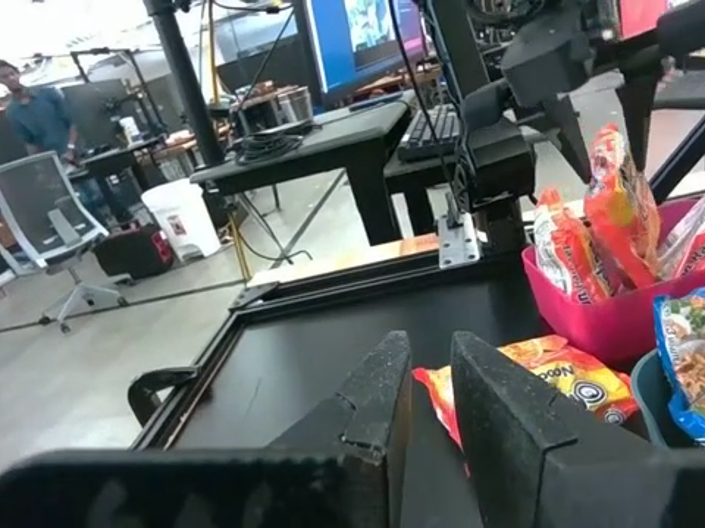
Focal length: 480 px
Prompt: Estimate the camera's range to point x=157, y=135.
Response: 4452 millimetres

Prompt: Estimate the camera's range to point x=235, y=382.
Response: 531 millimetres

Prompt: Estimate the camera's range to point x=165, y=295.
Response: 3509 millimetres

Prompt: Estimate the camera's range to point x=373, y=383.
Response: 77 millimetres

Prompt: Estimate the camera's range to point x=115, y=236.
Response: 3904 millimetres

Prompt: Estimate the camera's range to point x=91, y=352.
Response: 3002 millimetres

